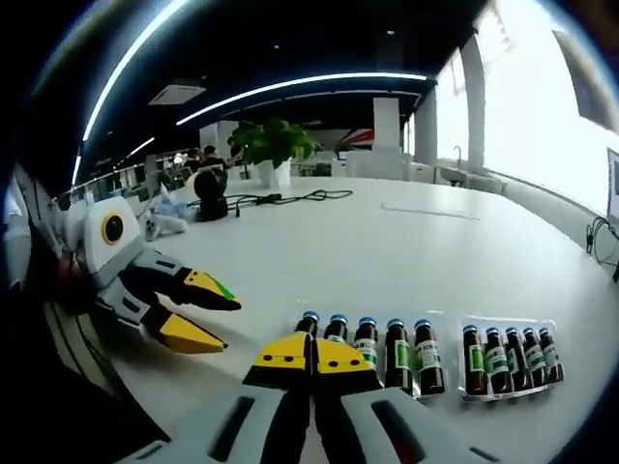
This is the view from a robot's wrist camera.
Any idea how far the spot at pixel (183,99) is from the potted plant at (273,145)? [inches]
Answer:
165.9
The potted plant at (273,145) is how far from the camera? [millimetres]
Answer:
760
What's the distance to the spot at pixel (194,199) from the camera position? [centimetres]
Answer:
82.1
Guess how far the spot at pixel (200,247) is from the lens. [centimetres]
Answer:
34.3
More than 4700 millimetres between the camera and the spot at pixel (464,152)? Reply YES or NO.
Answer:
NO
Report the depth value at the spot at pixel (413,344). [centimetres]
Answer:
14.1
